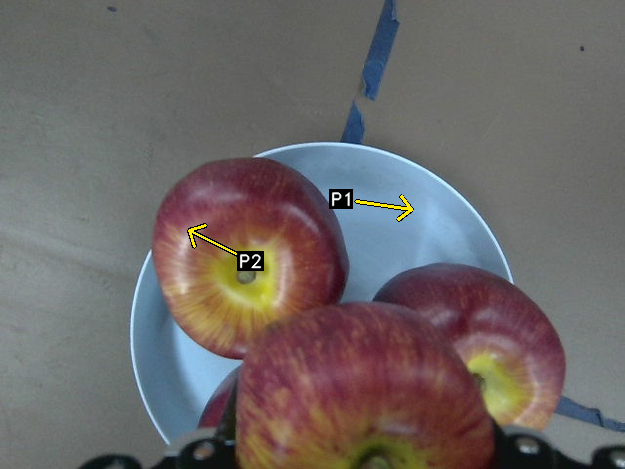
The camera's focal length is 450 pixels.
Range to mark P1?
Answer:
8.5 inches
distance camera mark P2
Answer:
6.2 inches
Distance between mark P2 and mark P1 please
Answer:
4.3 inches
